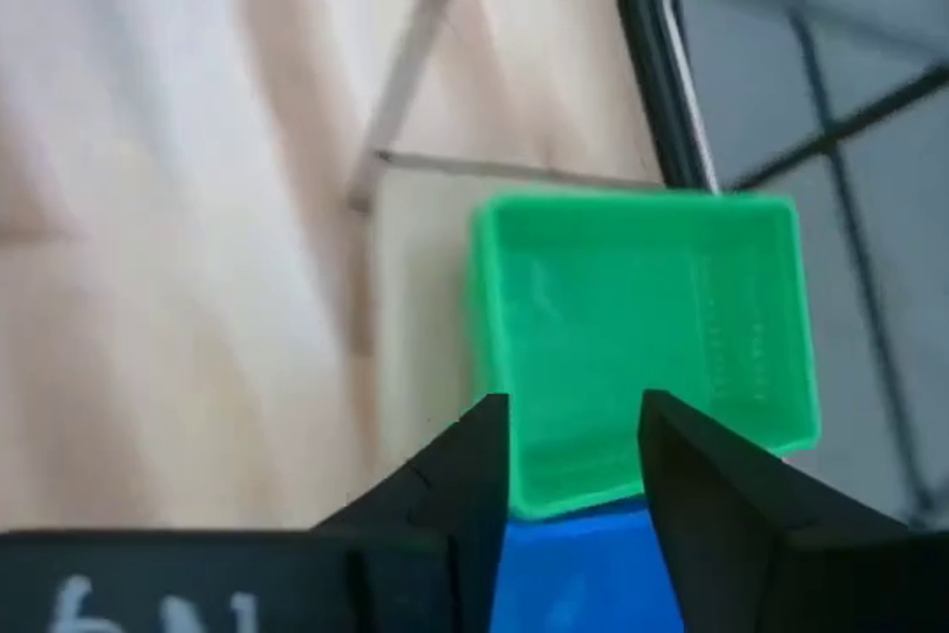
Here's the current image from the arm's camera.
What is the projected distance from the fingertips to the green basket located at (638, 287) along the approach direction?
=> 20.0 centimetres
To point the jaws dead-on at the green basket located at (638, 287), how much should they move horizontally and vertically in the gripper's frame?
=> right by 5.4 centimetres / down by 3.7 centimetres
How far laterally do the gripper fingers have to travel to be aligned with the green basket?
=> right by 5.4 centimetres
